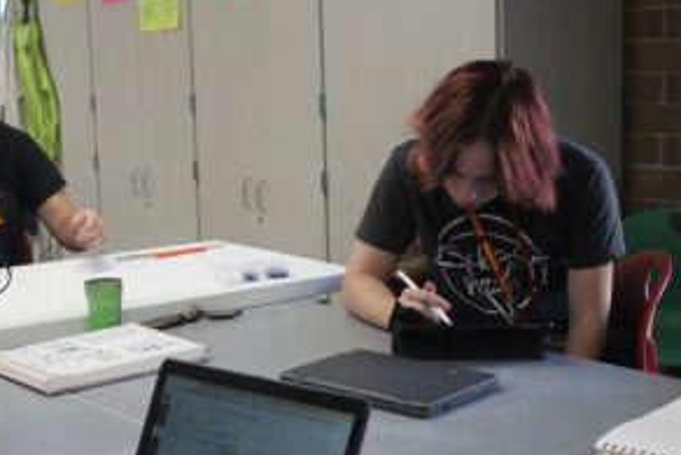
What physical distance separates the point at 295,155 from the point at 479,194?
1.46 m

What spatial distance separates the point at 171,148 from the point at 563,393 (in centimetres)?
273

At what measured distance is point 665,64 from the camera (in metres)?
3.50

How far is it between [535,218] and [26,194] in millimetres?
1340

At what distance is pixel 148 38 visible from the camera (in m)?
4.37

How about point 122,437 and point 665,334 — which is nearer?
point 122,437

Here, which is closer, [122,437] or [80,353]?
[122,437]

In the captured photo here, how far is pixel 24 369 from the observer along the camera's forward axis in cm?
193

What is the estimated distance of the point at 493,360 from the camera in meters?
2.02

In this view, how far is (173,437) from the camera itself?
130 centimetres

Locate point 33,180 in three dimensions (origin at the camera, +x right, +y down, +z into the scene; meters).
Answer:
(-0.78, -0.12, 3.07)

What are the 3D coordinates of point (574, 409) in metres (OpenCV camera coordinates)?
(0.33, 0.26, 1.76)

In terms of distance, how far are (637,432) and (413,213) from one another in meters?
1.04

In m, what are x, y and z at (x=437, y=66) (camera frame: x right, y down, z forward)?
(0.26, -0.43, 3.33)

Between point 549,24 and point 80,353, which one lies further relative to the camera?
point 549,24

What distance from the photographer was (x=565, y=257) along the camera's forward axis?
8.13 feet

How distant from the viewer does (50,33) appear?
4923mm

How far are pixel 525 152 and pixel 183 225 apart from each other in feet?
7.19

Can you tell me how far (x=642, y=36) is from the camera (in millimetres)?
3544

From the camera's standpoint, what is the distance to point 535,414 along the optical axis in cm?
174

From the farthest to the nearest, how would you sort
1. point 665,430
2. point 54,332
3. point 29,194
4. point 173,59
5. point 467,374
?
point 173,59, point 29,194, point 54,332, point 467,374, point 665,430

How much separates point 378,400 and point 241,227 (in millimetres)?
2354

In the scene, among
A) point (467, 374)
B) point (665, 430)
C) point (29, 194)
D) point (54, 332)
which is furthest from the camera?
point (29, 194)
